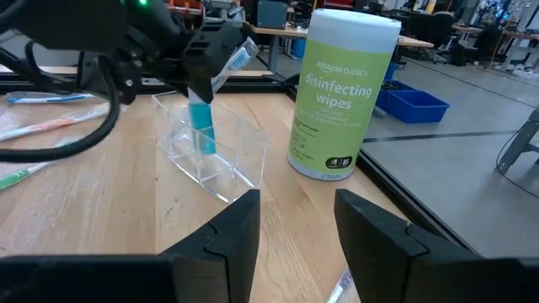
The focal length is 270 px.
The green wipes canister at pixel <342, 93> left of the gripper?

Nope

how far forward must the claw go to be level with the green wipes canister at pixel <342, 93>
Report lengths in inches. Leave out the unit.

9.0

